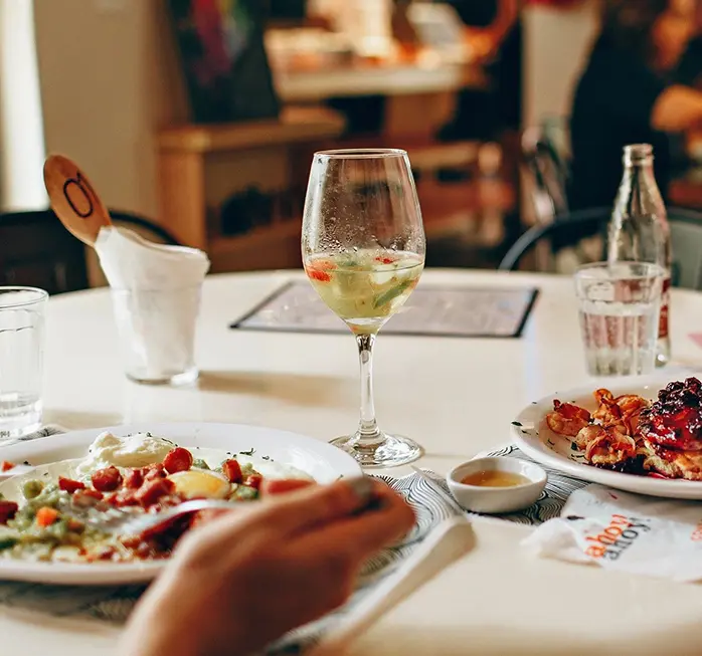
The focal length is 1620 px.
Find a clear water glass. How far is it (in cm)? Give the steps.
Pixel: (620, 316)
Edges: (620, 262), (620, 375)
Size in the image = 375 - 262 = 113 px
Actual size ≈ 9.0 cm
Depth = focal length × actual size / size in the image = 1620 × 9.0 / 113 = 129.0 cm
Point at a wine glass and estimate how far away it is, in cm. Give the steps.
Pixel: (365, 266)
Edges: (356, 152), (377, 465)
Size in the image = √((377 - 356)² + (465 - 152)²) = 314 px
Actual size ≈ 21.5 cm
Depth = focal length × actual size / size in the image = 1620 × 21.5 / 314 = 110.9 cm
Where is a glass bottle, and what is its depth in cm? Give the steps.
Pixel: (642, 228)
Edges: (630, 146), (664, 365)
Size in the image = √((664 - 630)² + (365 - 146)²) = 222 px
Actual size ≈ 19.4 cm
Depth = focal length × actual size / size in the image = 1620 × 19.4 / 222 = 141.6 cm
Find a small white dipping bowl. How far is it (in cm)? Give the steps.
Pixel: (497, 493)
Edges: (449, 487), (545, 484)
Size in the image = √((545 - 449)² + (487 - 484)²) = 96 px
Actual size ≈ 6.0 cm
Depth = focal length × actual size / size in the image = 1620 × 6.0 / 96 = 101.2 cm
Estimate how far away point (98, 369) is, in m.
1.374
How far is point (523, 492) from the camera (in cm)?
100.9
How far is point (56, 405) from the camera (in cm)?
127.2
